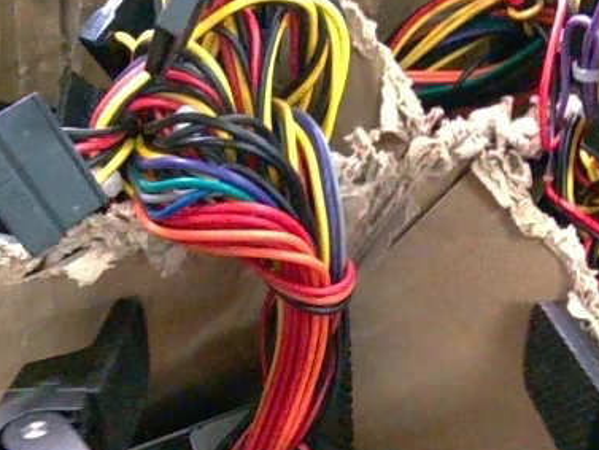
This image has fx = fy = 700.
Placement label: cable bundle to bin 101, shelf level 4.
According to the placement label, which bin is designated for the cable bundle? Bin 101.
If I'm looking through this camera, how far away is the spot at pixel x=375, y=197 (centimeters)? 15.8 centimetres, roughly.
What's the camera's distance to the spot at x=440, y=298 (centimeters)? Its depth is about 17.5 centimetres.
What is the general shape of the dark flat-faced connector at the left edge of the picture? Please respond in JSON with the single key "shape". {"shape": "rectangular"}
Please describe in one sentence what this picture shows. The picture shows a bundle of multicoloured electrical cables with dark connectors, surrounded by torn brown cardboard.
